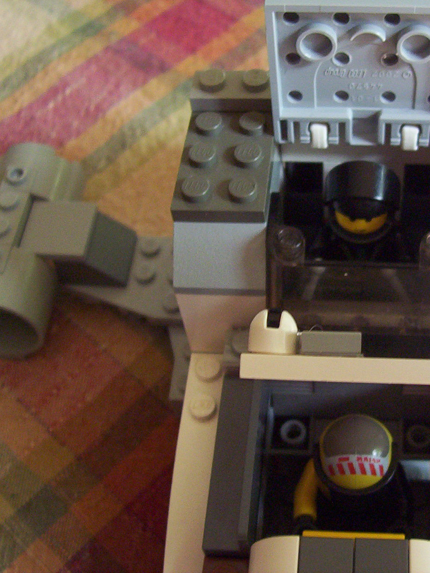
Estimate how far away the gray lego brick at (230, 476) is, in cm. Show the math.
Opposite edges: (248, 379), (227, 555)
Physical size ≈ 3.1 cm
Size in pixels = √((248 − 227)² + (555 − 379)²) = 177 px
Focal length ≈ 940 px
Depth = focal length × physical size / size in pixels = 940 × 3.1 / 177 = 16.5 cm
